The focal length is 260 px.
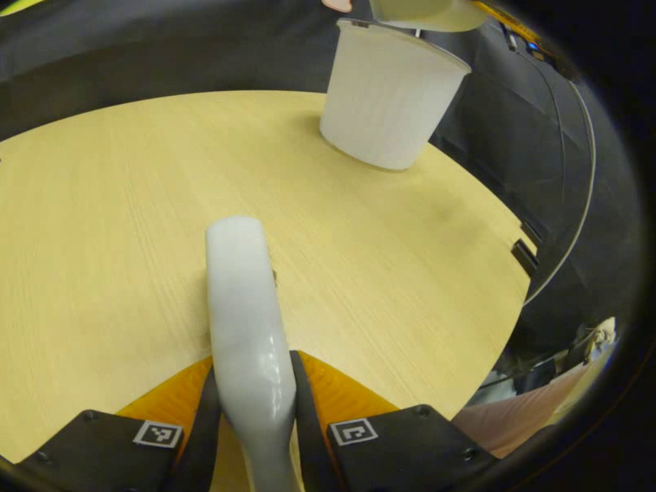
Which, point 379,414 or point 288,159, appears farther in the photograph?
point 288,159

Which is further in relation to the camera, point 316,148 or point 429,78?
point 316,148

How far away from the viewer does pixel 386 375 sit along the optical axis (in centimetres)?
18.2

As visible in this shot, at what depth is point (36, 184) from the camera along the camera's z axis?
160mm

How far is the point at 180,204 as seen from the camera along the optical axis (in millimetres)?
218

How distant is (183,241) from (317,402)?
17.7cm

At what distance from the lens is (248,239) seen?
136 mm

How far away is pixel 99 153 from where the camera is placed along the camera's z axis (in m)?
0.22

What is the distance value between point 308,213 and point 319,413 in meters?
0.21

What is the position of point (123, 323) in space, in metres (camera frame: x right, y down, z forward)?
(-0.138, 0.065, 0.132)

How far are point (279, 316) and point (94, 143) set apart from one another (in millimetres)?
388

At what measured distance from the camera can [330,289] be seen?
8.45 inches

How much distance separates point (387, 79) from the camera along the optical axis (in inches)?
10.30

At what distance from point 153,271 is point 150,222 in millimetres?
61

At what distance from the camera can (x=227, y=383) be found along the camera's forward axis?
94 mm

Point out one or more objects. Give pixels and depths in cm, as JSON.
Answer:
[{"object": "broom", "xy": [242, 303], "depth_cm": 11.5}, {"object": "pale wooden bench", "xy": [84, 254], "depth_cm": 14.7}, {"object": "garbage bin", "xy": [390, 104], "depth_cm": 28.9}]

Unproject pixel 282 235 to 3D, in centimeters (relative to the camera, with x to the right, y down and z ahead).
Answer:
(-4.2, -1.1, 23.4)

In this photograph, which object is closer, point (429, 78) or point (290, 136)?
point (429, 78)
